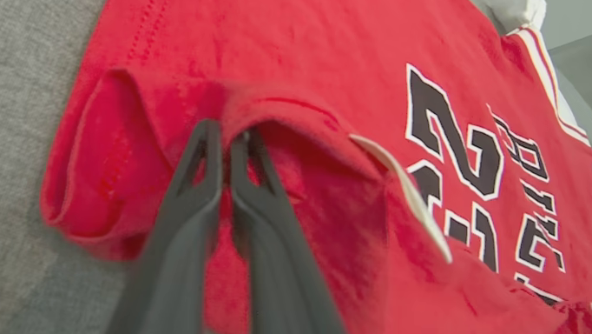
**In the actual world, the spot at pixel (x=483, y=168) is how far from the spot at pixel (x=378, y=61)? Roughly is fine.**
about 9 cm

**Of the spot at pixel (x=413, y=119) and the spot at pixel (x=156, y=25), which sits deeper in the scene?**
the spot at pixel (x=413, y=119)

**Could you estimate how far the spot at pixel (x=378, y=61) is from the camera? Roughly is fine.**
about 20 cm

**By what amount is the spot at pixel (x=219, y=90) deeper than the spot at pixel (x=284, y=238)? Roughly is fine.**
about 5 cm

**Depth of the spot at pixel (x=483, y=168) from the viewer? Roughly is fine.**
about 24 cm

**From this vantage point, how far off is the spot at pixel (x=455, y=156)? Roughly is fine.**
about 22 cm

